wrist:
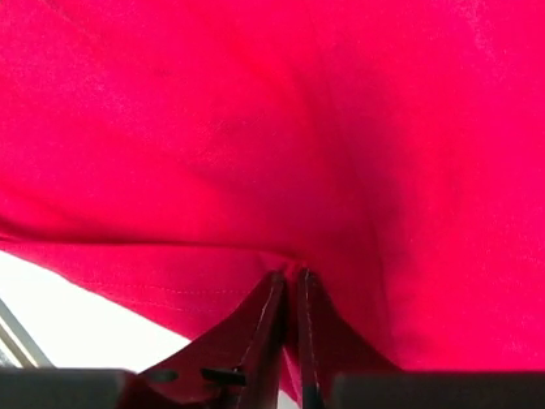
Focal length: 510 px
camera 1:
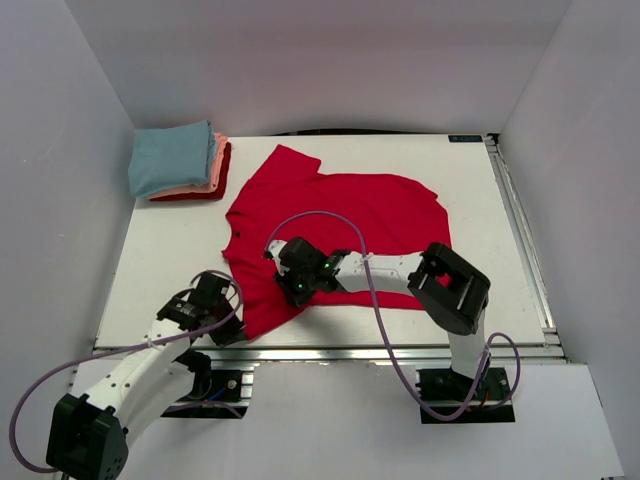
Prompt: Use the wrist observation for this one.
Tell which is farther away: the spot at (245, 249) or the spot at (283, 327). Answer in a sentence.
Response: Seen from the camera, of the spot at (245, 249) and the spot at (283, 327) the further one is the spot at (245, 249).

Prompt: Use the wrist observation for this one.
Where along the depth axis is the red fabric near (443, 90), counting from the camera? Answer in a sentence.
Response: From the lens, the red fabric near (443, 90) is about 125mm away.

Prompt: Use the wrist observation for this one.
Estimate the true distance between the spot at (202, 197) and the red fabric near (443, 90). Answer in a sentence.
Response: Between the spot at (202, 197) and the red fabric near (443, 90), the distance is 74mm.

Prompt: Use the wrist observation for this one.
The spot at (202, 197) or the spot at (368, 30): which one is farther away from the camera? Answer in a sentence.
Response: Ranking the spot at (202, 197) and the spot at (368, 30) by depth, the farther comes out as the spot at (202, 197).

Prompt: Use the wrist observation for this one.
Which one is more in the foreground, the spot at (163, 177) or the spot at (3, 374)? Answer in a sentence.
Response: Looking at the spot at (163, 177) and the spot at (3, 374), the camera sits closer to the spot at (3, 374).

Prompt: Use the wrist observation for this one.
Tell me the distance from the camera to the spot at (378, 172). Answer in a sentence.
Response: The spot at (378, 172) lies at roughly 136mm from the camera.

